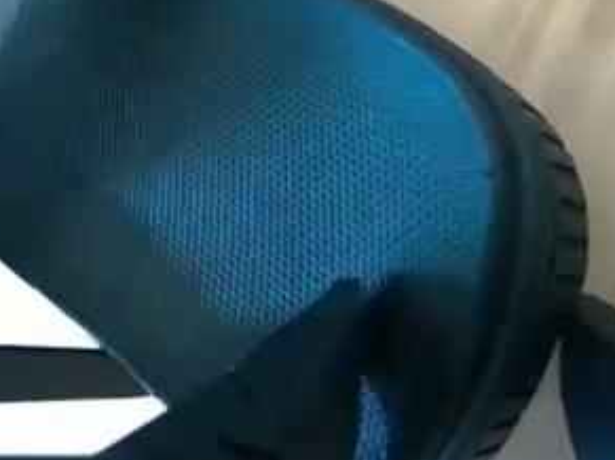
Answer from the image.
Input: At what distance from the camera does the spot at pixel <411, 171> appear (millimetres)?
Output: 95 mm
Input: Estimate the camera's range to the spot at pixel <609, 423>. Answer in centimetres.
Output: 8 cm
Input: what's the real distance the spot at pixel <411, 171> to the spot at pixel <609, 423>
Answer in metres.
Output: 0.04 m
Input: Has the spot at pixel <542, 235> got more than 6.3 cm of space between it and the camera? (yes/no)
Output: yes
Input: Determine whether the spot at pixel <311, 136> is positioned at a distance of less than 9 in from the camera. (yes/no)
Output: yes
